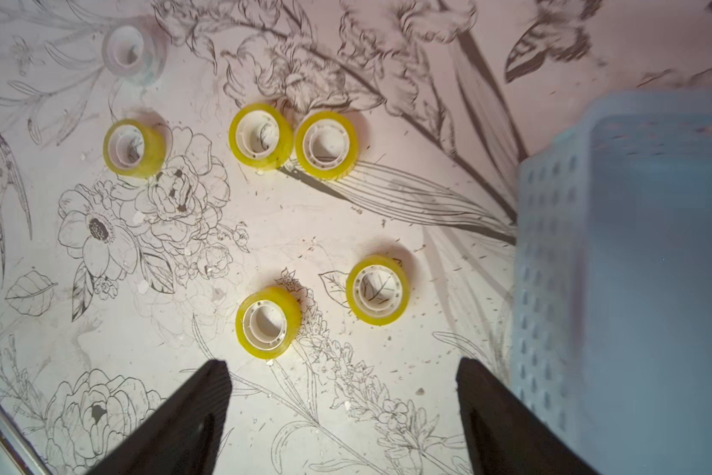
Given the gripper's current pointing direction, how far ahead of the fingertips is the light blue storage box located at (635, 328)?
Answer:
3.4 inches
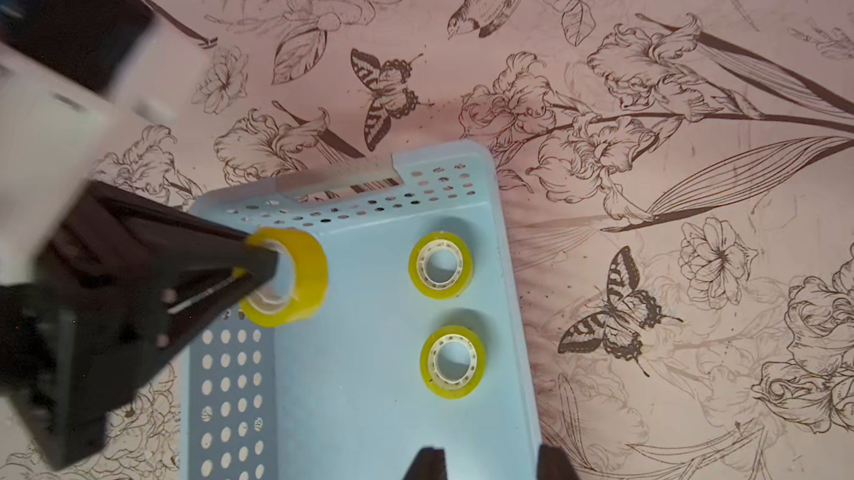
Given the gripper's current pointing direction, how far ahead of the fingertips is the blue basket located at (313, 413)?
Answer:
6.8 inches
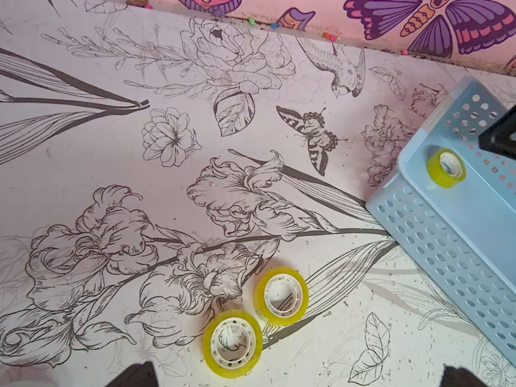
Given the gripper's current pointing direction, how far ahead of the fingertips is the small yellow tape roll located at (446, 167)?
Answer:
13.2 inches
